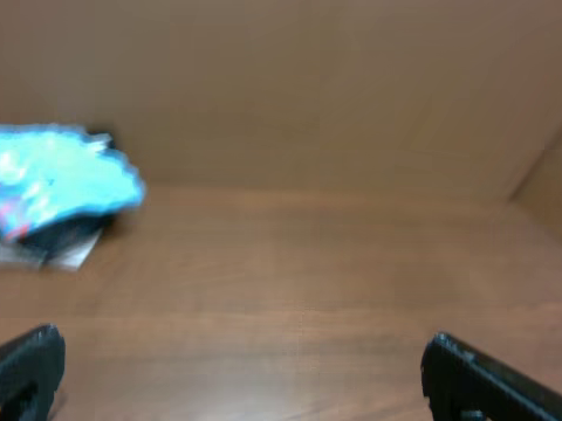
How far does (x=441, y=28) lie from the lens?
0.795 meters

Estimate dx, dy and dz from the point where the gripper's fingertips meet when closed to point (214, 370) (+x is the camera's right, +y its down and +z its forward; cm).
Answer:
(-8.7, 19.8, 44.9)

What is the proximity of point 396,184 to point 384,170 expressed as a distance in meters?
0.066

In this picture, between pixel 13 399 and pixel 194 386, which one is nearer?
pixel 13 399

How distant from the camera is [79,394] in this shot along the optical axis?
1.535 ft

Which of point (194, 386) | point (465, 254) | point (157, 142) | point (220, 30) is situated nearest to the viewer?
point (194, 386)

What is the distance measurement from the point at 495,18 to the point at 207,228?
728 millimetres

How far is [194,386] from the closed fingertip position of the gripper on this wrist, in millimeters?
485

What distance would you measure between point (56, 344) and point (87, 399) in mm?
475

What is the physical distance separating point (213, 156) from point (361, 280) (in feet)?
1.369

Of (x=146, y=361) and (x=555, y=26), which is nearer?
(x=146, y=361)

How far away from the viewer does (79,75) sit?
0.684 metres

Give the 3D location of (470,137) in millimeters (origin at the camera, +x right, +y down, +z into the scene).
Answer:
(472, -184, 998)

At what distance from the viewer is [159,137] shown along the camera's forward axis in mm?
802

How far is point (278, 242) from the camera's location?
79.9 centimetres

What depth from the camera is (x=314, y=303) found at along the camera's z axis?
69.1cm

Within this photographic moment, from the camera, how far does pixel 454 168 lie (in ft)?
3.465

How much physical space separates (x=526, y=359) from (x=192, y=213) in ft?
2.227

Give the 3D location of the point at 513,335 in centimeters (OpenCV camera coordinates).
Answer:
(43.0, 23.2, 74.4)

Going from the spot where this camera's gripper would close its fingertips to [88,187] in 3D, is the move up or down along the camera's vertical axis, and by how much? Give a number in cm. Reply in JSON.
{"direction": "up", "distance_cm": 7.2}

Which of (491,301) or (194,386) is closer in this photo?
(194,386)

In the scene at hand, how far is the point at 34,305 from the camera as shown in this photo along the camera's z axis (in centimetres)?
54.7

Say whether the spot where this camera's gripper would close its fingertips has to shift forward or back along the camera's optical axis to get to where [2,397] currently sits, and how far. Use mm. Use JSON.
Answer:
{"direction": "back", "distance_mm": 27}

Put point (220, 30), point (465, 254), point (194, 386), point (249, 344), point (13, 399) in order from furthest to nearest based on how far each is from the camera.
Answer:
point (465, 254) > point (220, 30) > point (249, 344) > point (194, 386) > point (13, 399)

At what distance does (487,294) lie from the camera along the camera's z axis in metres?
0.822

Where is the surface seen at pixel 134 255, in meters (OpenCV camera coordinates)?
(-0.270, 0.083, 0.675)

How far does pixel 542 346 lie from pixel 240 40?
79.9 cm
